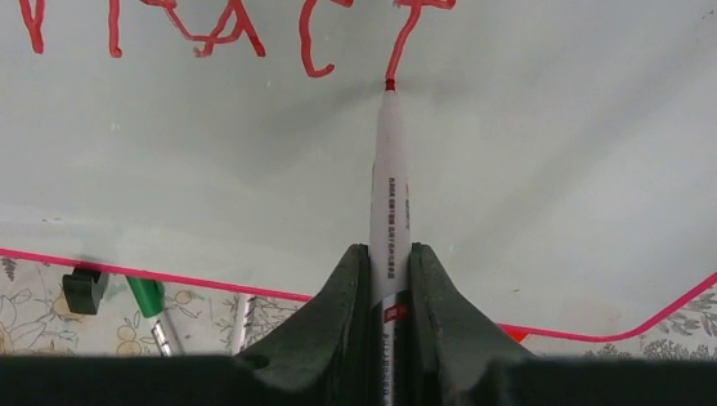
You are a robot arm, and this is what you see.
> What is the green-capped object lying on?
a floral-patterned surface
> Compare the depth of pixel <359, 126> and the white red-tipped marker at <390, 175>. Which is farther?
pixel <359, 126>
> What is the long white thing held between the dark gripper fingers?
a marker
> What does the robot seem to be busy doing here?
writing letters
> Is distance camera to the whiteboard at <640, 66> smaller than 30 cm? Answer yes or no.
yes
